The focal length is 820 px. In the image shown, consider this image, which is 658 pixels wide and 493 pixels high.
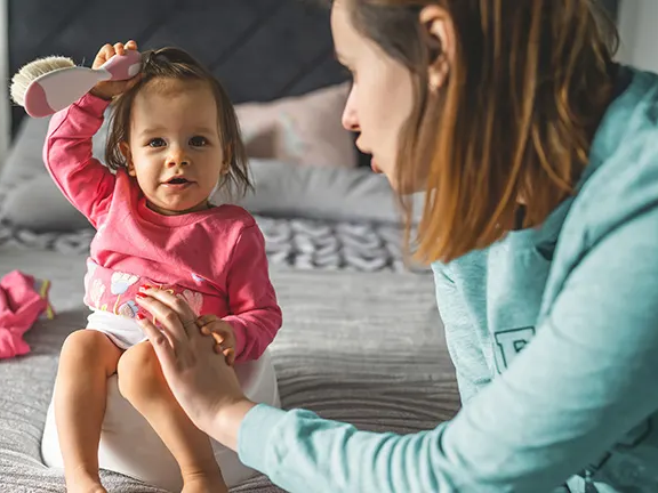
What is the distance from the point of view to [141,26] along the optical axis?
287 centimetres

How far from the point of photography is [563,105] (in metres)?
0.65

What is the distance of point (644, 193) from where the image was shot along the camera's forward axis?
0.61m

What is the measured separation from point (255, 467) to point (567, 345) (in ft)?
0.99

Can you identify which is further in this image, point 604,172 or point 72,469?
point 72,469

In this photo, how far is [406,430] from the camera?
1255 mm

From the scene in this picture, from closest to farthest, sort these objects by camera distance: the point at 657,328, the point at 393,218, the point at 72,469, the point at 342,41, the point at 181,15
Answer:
the point at 657,328
the point at 342,41
the point at 72,469
the point at 393,218
the point at 181,15

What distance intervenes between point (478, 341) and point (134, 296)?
46 cm

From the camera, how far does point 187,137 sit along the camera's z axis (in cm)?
110

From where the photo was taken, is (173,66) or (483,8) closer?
(483,8)

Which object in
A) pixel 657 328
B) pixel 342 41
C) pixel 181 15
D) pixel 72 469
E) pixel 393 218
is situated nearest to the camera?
pixel 657 328

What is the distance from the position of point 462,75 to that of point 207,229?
0.58 meters

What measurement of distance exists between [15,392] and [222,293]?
0.42 metres

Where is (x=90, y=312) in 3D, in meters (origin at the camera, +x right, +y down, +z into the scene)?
(-0.48, 0.13, 1.65)

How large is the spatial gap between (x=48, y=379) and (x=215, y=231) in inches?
18.0

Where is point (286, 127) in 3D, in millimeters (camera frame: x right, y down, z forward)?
(-137, -382, 2607)

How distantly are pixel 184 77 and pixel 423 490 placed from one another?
2.21ft

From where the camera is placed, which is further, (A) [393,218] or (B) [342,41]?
(A) [393,218]

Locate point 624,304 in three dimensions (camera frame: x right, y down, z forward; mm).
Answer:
(213, 42, 596)

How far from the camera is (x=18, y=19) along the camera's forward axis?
283cm

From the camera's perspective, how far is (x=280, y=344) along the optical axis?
5.08ft

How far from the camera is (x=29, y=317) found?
1543 millimetres

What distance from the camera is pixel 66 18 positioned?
112 inches
